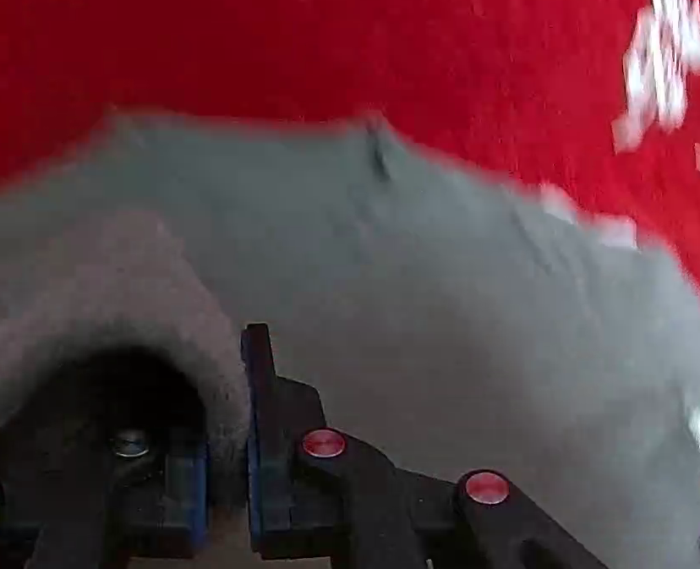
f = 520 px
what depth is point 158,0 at 19.7 cm.
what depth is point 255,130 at 27.2 cm.
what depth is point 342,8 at 24.2 cm.
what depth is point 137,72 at 22.1 cm.
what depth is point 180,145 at 24.9 cm.
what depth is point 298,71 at 26.0 cm.
